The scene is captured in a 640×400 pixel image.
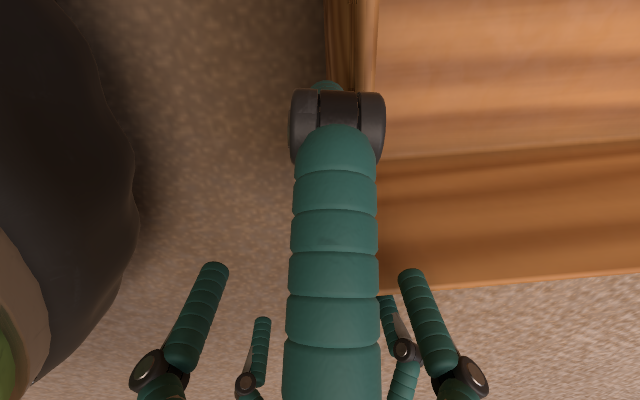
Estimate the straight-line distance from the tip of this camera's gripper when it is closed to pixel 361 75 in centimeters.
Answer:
6.8

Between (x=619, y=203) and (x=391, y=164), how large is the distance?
0.172 meters

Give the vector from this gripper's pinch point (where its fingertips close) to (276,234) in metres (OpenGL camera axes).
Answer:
(-0.053, -0.030, -0.217)

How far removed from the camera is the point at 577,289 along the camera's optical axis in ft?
1.507

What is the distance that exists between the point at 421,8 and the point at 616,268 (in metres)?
0.214

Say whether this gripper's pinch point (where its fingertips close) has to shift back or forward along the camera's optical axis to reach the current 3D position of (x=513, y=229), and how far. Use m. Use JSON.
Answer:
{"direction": "forward", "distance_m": 0.065}

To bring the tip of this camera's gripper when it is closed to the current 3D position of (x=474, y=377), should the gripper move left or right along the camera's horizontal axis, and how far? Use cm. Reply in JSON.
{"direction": "right", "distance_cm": 5.8}

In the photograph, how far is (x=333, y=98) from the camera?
0.046 m

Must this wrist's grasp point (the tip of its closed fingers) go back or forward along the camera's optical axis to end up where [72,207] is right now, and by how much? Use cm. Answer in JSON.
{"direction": "forward", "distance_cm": 3.8}

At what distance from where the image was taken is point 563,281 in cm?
44.4

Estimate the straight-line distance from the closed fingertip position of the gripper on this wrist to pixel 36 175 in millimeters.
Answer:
151

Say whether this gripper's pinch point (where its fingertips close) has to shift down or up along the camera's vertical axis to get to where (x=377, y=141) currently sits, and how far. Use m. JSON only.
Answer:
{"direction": "up", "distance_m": 0.023}

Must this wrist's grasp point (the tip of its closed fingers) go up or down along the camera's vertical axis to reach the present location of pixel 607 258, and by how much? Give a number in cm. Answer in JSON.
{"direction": "down", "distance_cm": 2.3}

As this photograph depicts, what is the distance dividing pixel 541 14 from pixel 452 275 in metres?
0.217

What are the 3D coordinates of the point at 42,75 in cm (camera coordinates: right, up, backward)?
(-14.6, 6.5, -14.7)

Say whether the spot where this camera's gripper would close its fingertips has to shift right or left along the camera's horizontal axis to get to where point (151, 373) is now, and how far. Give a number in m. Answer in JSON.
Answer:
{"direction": "left", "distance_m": 0.057}

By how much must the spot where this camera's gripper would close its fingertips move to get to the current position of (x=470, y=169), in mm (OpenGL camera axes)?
(141, 41, -130)

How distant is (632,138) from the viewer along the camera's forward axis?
287 millimetres

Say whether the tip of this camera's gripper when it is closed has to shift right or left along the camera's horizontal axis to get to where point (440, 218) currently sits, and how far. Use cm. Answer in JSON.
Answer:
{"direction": "right", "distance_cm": 9.1}

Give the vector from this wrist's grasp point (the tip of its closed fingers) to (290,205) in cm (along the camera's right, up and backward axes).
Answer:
(-3.3, 0.7, -19.2)
